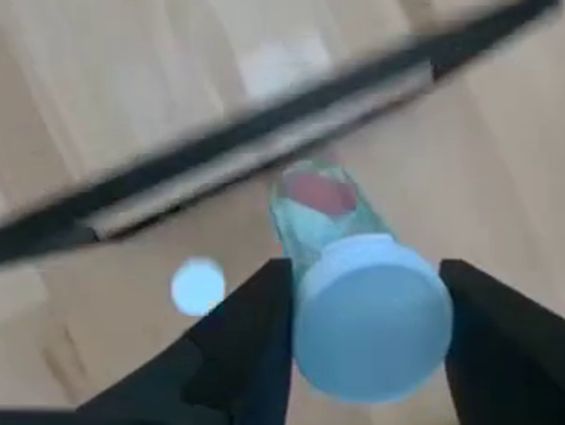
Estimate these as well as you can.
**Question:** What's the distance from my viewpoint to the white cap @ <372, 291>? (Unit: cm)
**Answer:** About 8.7 centimetres

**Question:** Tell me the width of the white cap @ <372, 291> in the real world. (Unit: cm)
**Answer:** About 2.4 centimetres

